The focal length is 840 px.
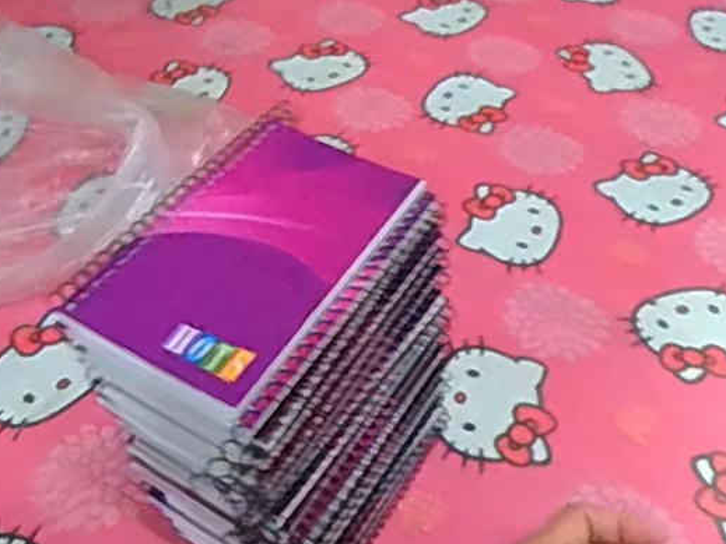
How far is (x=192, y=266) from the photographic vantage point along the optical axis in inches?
12.76

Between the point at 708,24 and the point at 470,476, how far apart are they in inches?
22.10

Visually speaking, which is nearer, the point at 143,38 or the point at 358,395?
the point at 358,395

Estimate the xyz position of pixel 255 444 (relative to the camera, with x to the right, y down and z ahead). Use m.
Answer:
(-0.036, 0.058, 0.291)

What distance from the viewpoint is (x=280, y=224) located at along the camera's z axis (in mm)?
344

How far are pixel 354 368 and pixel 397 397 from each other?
0.063 meters

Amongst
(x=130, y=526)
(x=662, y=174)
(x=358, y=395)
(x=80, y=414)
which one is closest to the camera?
(x=358, y=395)

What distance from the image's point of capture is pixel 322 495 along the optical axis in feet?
1.185

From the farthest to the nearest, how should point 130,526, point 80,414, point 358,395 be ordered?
1. point 80,414
2. point 130,526
3. point 358,395

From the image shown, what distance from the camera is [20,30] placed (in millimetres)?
712

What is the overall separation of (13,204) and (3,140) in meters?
0.108

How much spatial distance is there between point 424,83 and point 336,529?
45.2 cm

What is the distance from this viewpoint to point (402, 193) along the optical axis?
34.7cm

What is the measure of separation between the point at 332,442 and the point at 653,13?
65.5 cm

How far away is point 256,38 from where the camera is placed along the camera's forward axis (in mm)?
795

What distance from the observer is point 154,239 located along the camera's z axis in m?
0.326

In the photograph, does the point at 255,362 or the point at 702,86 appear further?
the point at 702,86

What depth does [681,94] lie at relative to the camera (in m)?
0.734

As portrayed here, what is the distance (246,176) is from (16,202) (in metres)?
0.332

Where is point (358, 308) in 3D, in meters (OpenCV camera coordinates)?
(-0.001, 0.014, 0.325)

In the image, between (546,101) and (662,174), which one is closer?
(662,174)

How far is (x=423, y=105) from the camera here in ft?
2.369

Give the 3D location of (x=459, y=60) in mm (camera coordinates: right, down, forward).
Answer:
(90, -196, 768)
